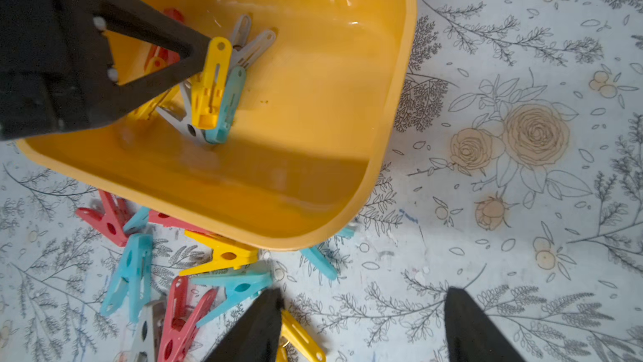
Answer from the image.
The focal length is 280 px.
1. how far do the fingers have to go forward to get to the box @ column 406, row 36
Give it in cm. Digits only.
8.5
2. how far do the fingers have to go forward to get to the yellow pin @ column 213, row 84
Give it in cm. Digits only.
13.8
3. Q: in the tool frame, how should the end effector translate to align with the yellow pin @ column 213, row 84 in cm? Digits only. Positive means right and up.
-11.0, 3.3
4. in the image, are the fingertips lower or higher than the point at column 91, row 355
higher
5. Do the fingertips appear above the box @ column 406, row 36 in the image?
no
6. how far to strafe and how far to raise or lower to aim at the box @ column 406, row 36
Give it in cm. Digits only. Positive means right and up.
2.0, 7.0
